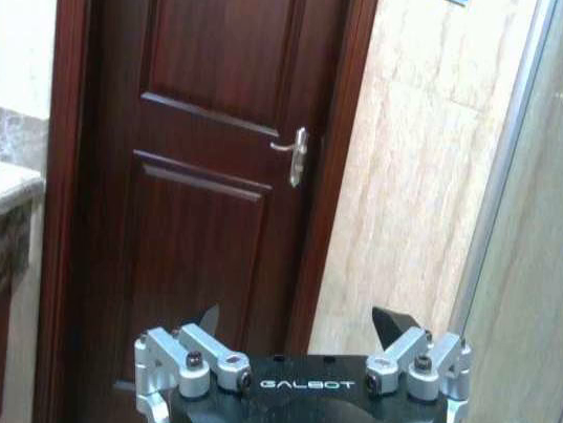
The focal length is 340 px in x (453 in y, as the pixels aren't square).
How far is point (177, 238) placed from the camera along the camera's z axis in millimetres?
1164

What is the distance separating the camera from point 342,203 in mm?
1115

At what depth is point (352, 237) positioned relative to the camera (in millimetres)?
1142

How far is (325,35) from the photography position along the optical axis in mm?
1104

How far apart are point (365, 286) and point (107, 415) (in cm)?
100.5

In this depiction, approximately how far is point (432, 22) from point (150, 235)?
3.417 feet

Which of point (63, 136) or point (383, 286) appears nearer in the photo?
point (63, 136)

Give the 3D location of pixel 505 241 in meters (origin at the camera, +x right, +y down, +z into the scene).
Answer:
(0.731, 0.074, 1.113)

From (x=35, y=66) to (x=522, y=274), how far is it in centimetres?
149.0

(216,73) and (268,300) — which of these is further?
(268,300)

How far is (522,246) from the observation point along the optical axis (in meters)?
1.052

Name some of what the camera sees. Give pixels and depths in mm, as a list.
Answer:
- metal lever handle [297, 151]: 1143 mm
- dark panelled wooden door [212, 156]: 1126 mm

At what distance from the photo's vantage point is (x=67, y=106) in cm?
94.1

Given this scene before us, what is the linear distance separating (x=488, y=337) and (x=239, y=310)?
2.756 ft

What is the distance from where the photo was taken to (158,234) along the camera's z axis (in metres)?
1.152

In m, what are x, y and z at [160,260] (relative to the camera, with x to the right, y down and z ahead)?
(-0.414, 0.127, 1.173)

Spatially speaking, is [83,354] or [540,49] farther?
[83,354]

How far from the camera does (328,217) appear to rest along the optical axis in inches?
42.84
